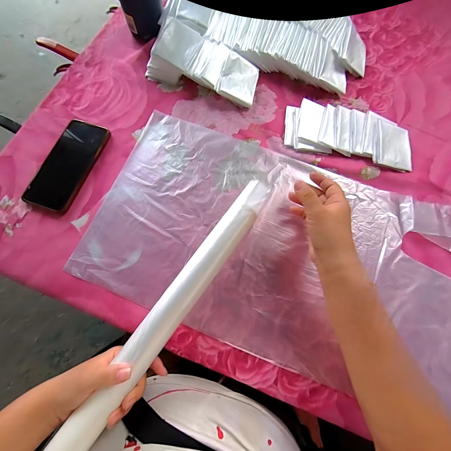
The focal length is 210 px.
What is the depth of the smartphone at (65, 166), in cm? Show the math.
Opposite edges: (91, 124), (41, 208)
Actual size across the view ≈ 16.4 cm
Apparent size = √((91 − 41)² + (208 − 124)²) = 98 px
Distance = focal length × actual size ÷ apparent size = 210 × 16.4 ÷ 98 = 35.1 cm
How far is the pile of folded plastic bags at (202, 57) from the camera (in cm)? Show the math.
Opposite edges: (152, 47), (258, 78)
Actual size across the view ≈ 20.2 cm
Apparent size = √((258 − 152)² + (78 − 47)²) = 110 px
Distance = focal length × actual size ÷ apparent size = 210 × 20.2 ÷ 110 = 38.6 cm
